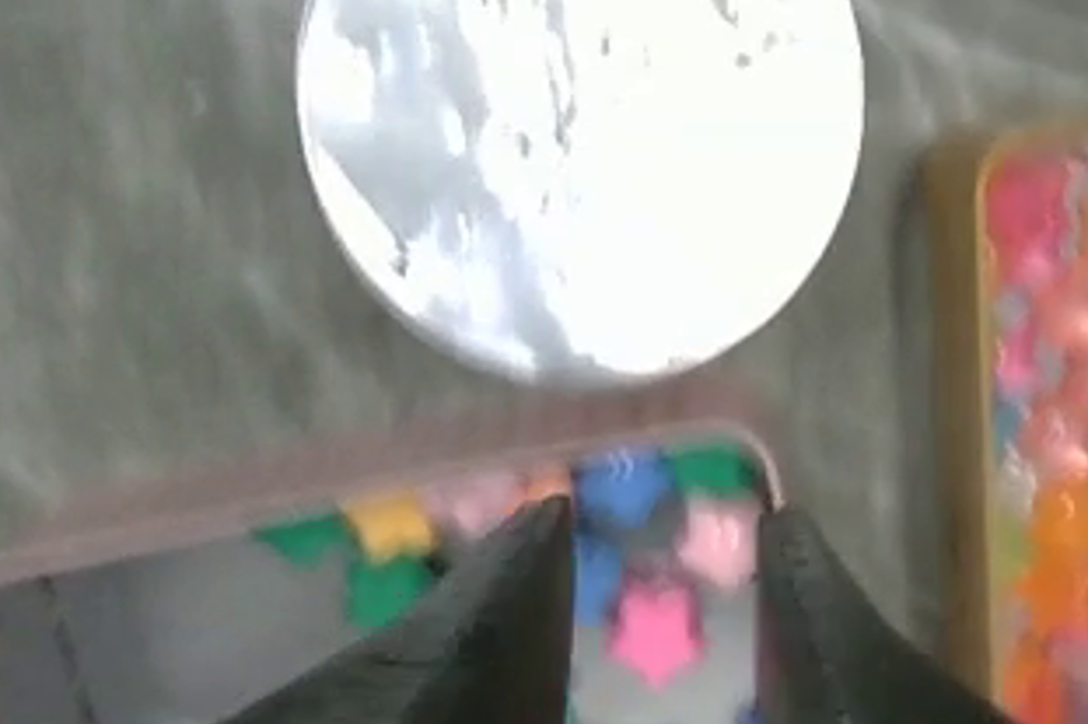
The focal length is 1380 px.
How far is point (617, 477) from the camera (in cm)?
30.8
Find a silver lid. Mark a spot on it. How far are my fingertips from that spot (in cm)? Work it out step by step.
Where the fingertips would meet: at (660, 539), depth ~ 14.9 cm
Silver lid: at (578, 75), depth ~ 20.2 cm
Forward = object depth - fingertip depth = 20.2 - 14.9 = 5.3 cm
Right of the fingertips ~ -1.4 cm
Down from the fingertips ~ -6.1 cm
Total distance = sqrt(forward**2 + right**2 + down**2) = sqrt(5.3**2 + (-1.4)**2 + (-6.1)**2) = 8.2 cm
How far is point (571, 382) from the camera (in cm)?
21.1
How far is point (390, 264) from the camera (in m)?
0.20
